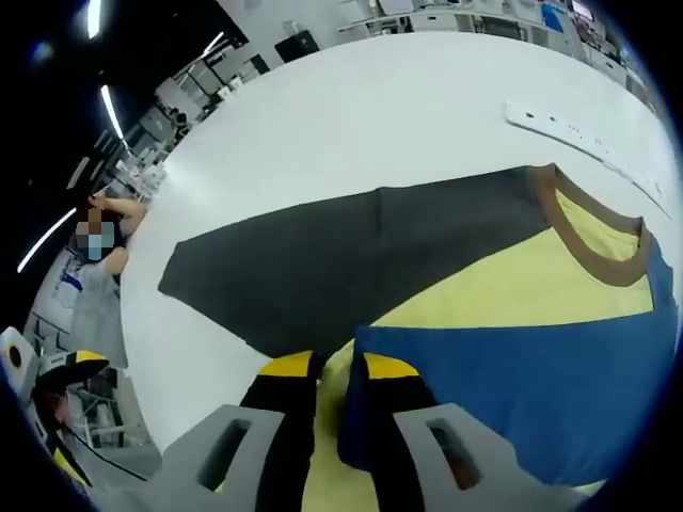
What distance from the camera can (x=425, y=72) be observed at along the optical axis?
0.251 m

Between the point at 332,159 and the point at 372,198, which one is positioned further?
the point at 332,159

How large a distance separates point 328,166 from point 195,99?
19.067 feet

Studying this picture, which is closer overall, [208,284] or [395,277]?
[395,277]

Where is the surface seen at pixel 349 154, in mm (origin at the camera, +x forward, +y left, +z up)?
(213, -12, 104)

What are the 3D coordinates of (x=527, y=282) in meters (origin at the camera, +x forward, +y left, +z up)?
(0.096, -0.110, -0.015)

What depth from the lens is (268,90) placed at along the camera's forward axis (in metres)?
0.563

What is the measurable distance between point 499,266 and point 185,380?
299 mm

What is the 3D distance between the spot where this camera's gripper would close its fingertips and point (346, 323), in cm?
1.7

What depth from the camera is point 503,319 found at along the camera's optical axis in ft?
0.315

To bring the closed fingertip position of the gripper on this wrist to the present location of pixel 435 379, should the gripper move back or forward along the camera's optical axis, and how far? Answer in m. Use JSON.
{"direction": "back", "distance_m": 0.030}

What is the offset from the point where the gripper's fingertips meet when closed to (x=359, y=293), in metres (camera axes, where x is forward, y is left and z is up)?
(0.014, -0.002, 0.031)

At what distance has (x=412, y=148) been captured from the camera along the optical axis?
18.2 cm

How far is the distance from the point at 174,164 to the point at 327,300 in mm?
983

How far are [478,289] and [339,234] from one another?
105 mm

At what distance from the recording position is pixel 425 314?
0.117m

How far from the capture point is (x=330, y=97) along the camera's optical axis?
311 mm

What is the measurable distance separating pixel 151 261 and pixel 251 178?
30.7 cm

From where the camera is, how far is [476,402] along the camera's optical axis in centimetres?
8.2

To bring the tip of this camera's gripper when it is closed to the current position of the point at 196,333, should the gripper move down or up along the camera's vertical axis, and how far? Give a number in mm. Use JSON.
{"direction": "down", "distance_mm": 26}

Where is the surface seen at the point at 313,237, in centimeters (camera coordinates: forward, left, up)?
(18.0, 2.0, 1.5)

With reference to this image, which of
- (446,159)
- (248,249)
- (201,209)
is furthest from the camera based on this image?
(201,209)

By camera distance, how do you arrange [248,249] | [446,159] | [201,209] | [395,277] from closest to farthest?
[395,277] < [446,159] < [248,249] < [201,209]

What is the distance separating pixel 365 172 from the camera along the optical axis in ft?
0.628

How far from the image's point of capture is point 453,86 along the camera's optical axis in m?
0.207

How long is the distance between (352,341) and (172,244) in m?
0.365
